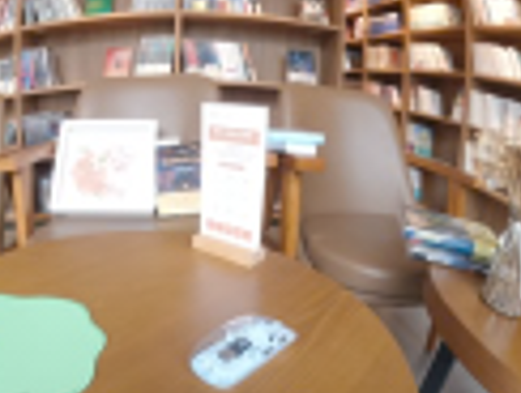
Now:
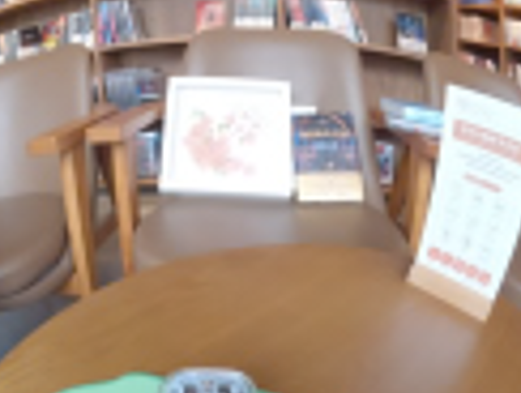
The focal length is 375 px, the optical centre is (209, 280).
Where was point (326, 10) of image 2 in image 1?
[219, 53]
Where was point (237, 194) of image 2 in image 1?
[110, 213]
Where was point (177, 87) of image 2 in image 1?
[67, 128]
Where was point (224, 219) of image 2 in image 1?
[94, 230]
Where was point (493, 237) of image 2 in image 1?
[245, 202]
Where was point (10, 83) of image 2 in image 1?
out of view
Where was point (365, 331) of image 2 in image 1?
[144, 272]
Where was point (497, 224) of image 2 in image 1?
[246, 192]
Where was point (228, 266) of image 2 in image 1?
[69, 244]
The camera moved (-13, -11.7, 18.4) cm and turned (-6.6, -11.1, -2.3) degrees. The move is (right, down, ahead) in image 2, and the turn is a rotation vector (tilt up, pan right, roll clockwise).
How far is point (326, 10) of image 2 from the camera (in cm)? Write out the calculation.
Match in image 1: (219, 53)
Lens distortion: too large to triangulate
Estimated depth ≈ 132.8 cm
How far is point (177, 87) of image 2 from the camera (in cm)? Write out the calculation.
Match in image 1: (67, 128)
Lens distortion: too large to triangulate
Estimated depth ≈ 80.8 cm
